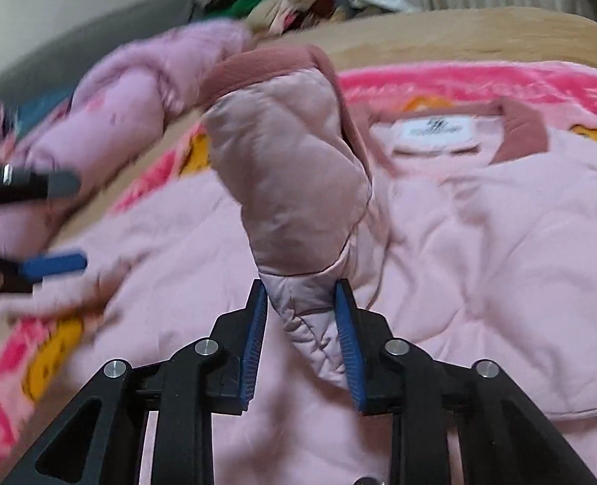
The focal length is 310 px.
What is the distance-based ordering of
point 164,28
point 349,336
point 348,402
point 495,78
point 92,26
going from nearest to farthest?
point 349,336 → point 348,402 → point 495,78 → point 92,26 → point 164,28

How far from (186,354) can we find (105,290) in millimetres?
278

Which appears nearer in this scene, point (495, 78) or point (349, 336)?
point (349, 336)

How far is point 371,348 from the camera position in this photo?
0.083 metres

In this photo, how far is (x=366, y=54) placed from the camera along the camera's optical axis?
66.0 cm

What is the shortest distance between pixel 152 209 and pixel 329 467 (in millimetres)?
341

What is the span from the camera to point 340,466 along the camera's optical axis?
0.117 m

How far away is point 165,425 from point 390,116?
14.38 inches

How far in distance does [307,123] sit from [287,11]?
1.868m

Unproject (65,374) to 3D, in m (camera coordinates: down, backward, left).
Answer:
(0.128, -0.201, 0.214)

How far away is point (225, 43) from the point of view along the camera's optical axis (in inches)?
32.98

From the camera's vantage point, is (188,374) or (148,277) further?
(148,277)

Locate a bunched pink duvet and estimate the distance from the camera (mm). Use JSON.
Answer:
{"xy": [143, 101], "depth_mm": 658}

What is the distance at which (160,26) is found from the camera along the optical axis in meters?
1.263

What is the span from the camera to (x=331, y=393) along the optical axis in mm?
148

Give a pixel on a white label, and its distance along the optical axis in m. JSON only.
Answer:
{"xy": [439, 131], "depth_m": 0.272}

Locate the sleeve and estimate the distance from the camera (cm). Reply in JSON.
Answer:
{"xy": [293, 165], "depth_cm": 9.6}

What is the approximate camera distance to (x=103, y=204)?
0.574 metres

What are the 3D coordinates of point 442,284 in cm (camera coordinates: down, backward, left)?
(2.7, -17.0, -8.7)

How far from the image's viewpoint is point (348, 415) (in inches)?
5.34
